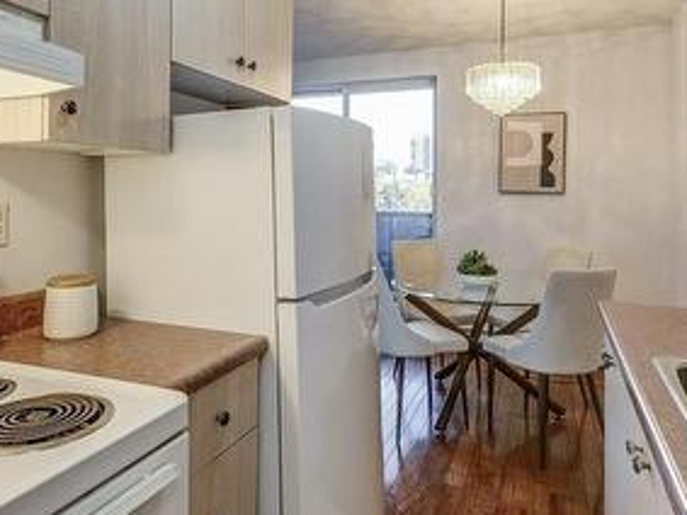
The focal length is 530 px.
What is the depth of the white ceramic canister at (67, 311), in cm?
140.0
